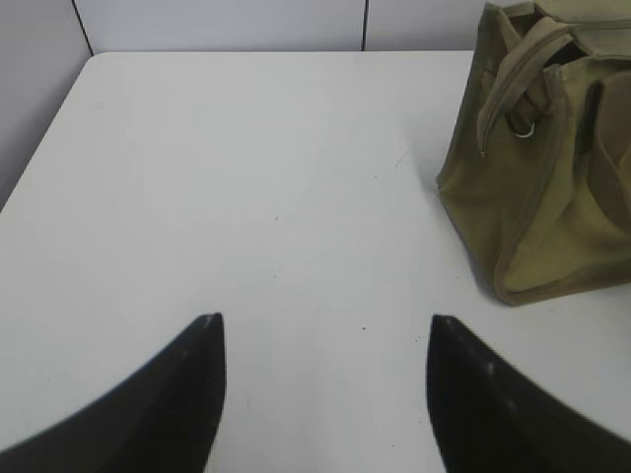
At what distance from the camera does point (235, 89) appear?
62.8 cm

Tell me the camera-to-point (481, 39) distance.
36.8 cm

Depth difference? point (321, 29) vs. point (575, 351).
31.6 cm

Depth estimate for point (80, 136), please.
56.1 cm

